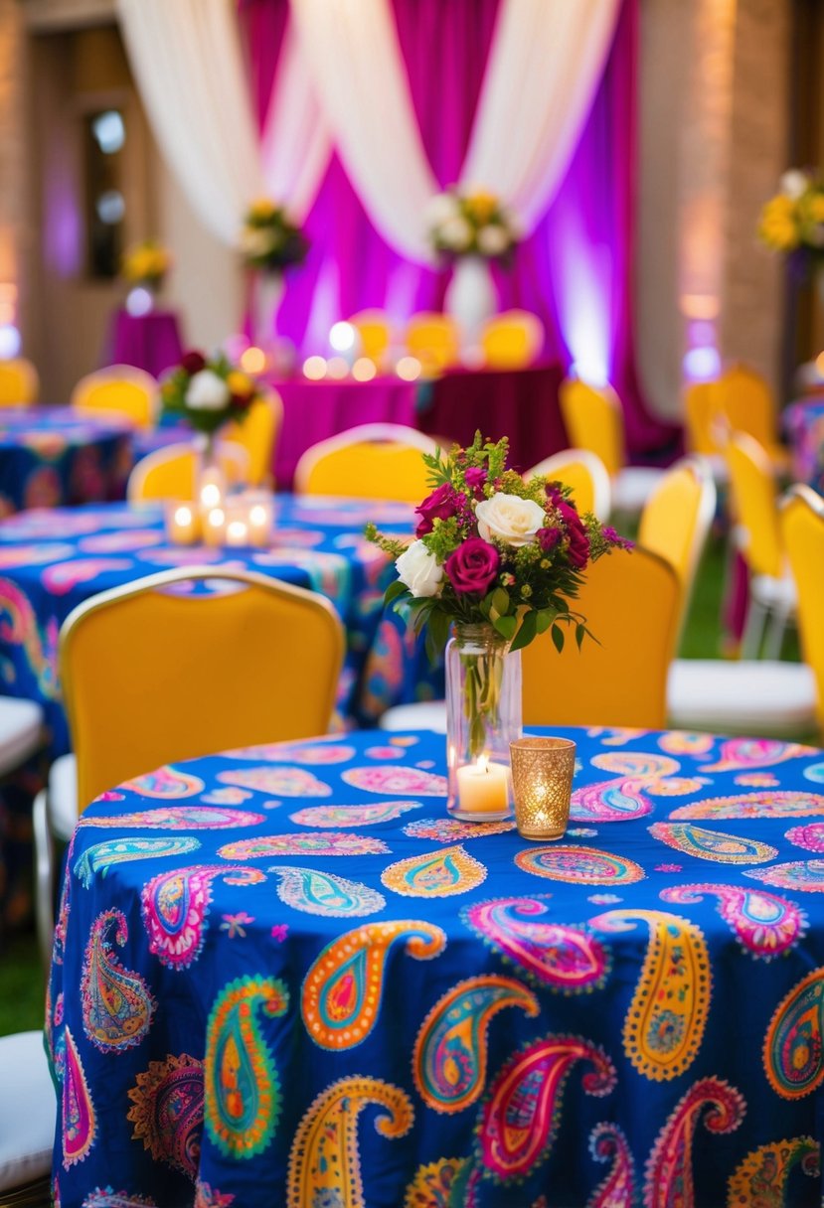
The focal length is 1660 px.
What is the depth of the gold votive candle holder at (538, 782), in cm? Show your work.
Edge pixels: (542, 737), (542, 840)
True size ≈ 11.2 cm
Apparent size = 840 − 737 = 103 px
Depth = focal length × true size ÷ apparent size = 1660 × 11.2 ÷ 103 = 180.5 cm
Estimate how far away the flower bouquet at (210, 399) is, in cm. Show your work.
Edge pixels: (172, 369), (247, 415)
True size ≈ 20.2 cm
Apparent size = √((247 − 172)² + (415 − 369)²) = 88 px
Depth = focal length × true size ÷ apparent size = 1660 × 20.2 ÷ 88 = 381.0 cm
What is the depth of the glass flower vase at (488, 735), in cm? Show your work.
Edge pixels: (481, 624), (484, 822)
True size ≈ 22.5 cm
Apparent size = √((484 − 481)² + (822 − 624)²) = 198 px
Depth = focal length × true size ÷ apparent size = 1660 × 22.5 ÷ 198 = 188.6 cm
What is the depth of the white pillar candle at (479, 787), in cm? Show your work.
Edge pixels: (483, 756), (483, 817)
True size ≈ 6.9 cm
Apparent size = 817 − 756 = 61 px
Depth = focal length × true size ÷ apparent size = 1660 × 6.9 ÷ 61 = 187.8 cm
